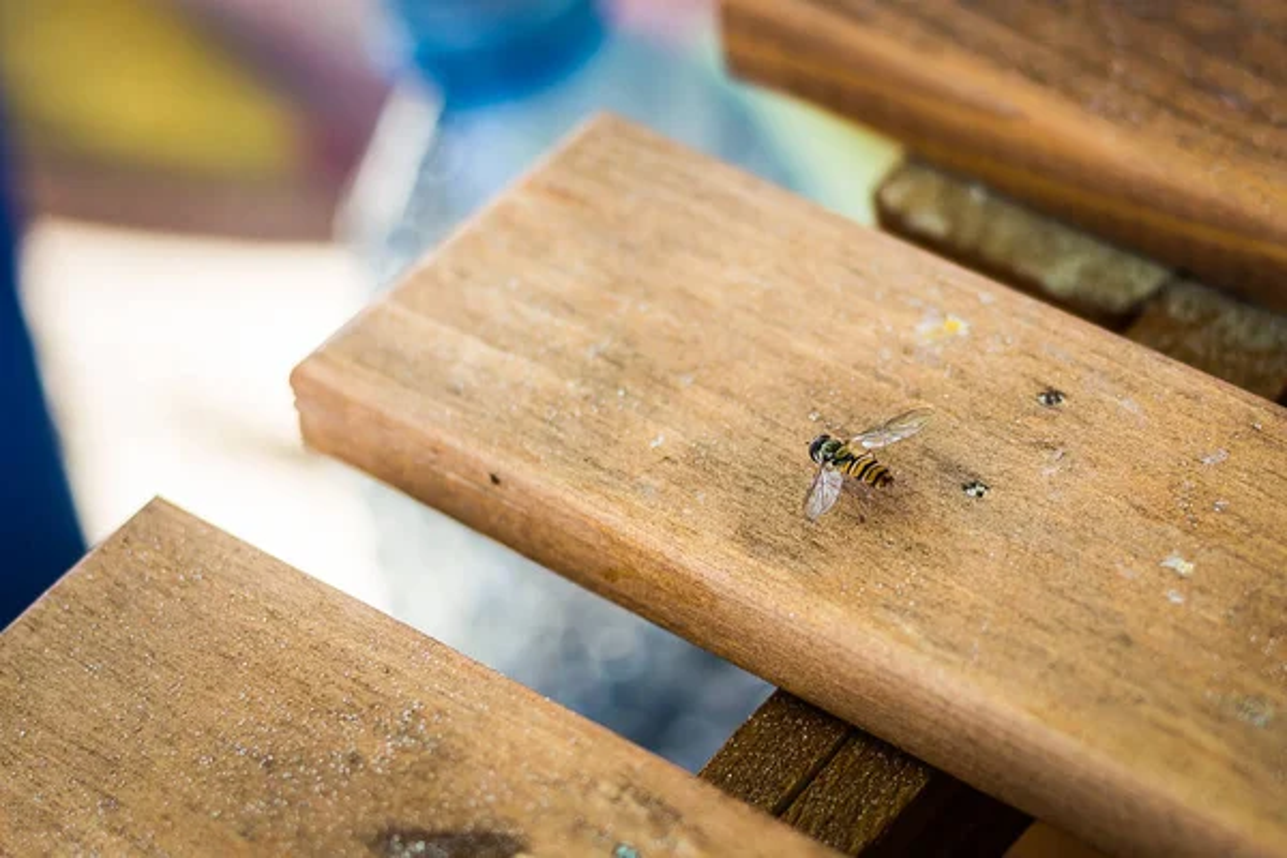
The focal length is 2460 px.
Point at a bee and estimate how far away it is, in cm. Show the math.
Location: (856, 460)
Endpoints: (805, 498), (929, 408)
Size in pixels = sqrt((929 - 805)^2 + (498 - 408)^2) = 153 px
Real size: about 1.6 cm
Depth = focal length * real size / size in pixels = 2460 * 1.6 / 153 = 25.7 cm
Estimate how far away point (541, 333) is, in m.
0.281
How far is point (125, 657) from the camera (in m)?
0.254
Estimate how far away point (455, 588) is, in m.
0.366
